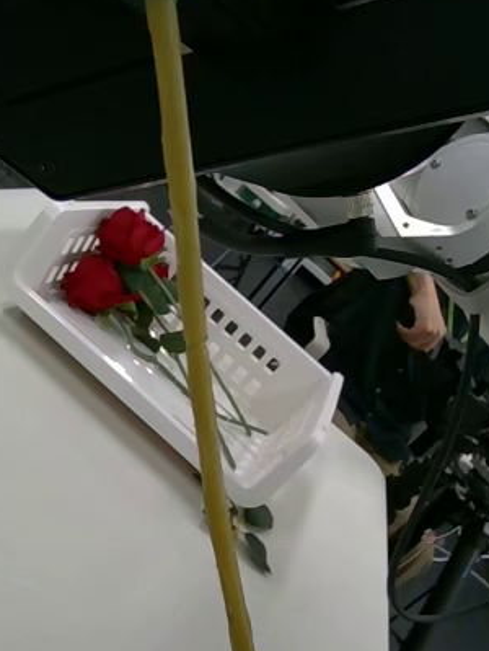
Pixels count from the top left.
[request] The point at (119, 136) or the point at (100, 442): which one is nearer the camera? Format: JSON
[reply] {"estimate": "point at (119, 136)"}
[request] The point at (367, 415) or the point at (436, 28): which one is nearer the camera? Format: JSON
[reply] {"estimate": "point at (436, 28)"}
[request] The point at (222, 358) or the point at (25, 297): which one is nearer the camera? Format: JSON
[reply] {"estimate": "point at (25, 297)"}
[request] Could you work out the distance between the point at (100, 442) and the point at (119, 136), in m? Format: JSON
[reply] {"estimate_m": 0.509}
